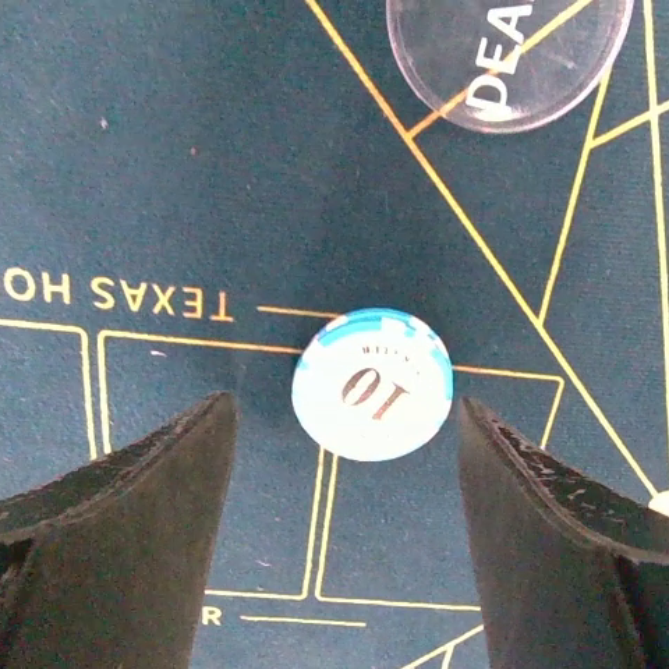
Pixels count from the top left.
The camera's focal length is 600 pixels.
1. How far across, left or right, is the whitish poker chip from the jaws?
right: 0.7 centimeters
